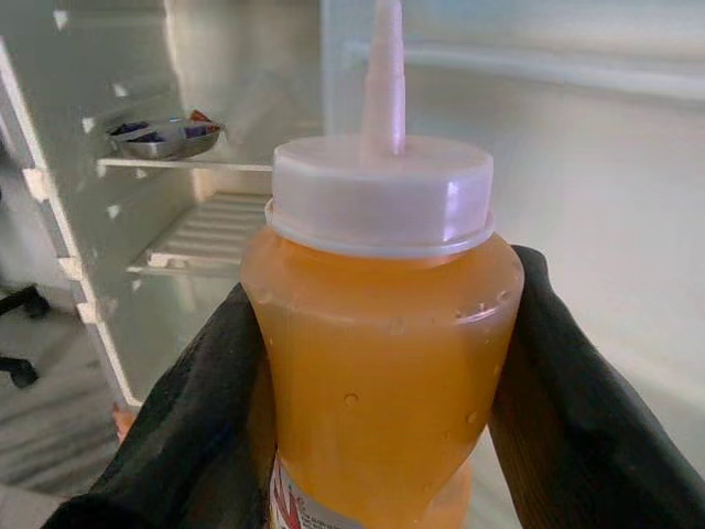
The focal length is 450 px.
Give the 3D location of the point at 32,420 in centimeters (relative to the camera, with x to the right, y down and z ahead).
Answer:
(-71.4, 35.8, 99.4)

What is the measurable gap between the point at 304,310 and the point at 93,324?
2.341 feet

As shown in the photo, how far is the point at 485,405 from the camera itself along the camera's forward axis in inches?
2.89

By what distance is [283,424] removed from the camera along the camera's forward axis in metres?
0.075

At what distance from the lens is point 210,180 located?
2.894ft

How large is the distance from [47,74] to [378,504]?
2.098 feet

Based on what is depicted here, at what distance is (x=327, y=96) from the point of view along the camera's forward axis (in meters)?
0.331

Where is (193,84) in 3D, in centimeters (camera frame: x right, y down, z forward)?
(-28.4, -31.1, 79.3)

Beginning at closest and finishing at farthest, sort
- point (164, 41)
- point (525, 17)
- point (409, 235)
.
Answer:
point (409, 235), point (525, 17), point (164, 41)

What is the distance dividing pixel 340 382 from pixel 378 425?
0.010 meters

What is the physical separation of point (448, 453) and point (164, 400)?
0.151 ft

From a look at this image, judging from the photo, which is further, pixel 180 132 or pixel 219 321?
pixel 180 132

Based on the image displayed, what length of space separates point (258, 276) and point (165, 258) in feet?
2.257

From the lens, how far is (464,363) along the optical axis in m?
0.064

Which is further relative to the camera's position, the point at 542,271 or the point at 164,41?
the point at 164,41

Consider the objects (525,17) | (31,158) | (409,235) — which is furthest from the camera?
(31,158)

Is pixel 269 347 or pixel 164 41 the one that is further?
pixel 164 41

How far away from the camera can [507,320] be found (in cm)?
6.5

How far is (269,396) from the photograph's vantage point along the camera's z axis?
0.069m

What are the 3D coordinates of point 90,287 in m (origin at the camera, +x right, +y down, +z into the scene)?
(-0.373, 0.039, 0.634)

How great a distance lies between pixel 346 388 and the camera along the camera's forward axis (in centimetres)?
6.4

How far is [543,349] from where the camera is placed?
63 millimetres
